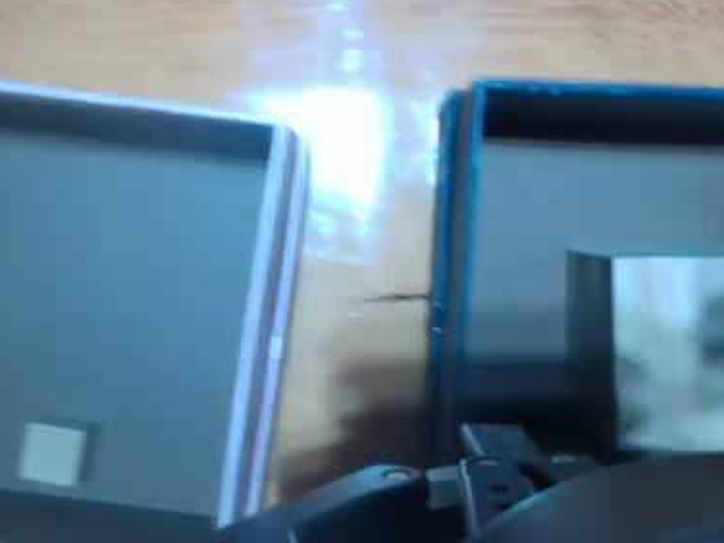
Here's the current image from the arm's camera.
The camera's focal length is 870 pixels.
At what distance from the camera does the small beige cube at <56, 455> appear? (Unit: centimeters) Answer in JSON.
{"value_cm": 30.8}
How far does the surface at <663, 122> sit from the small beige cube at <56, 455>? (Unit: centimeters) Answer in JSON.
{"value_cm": 24.2}
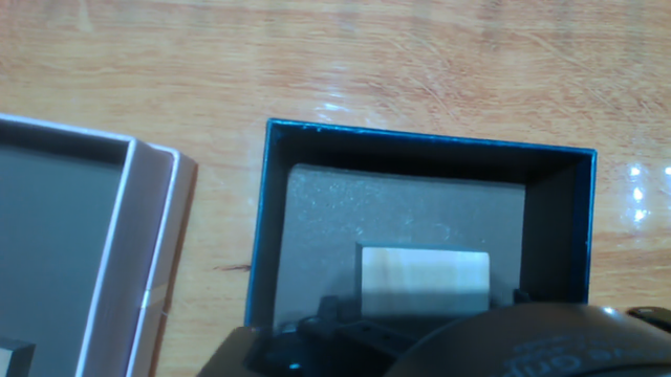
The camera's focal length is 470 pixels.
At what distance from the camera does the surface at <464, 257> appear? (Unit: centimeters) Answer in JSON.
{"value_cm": 21.3}
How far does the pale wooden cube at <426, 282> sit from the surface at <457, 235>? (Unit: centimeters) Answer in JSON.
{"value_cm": 7.3}
